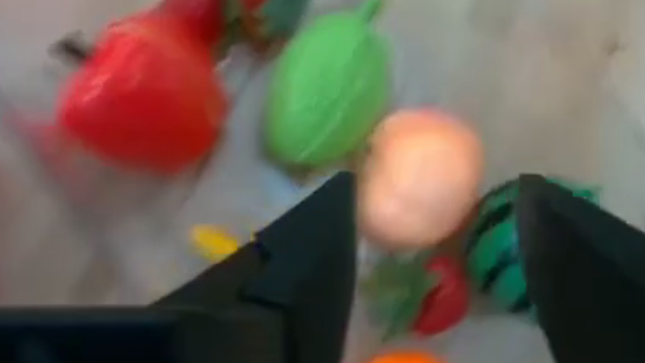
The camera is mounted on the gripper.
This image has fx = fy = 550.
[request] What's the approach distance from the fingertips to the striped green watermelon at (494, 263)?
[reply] about 3.4 inches
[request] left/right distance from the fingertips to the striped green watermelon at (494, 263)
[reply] right: 1.3 inches
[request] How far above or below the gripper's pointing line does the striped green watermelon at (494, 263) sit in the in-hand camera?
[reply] down: 3.2 inches
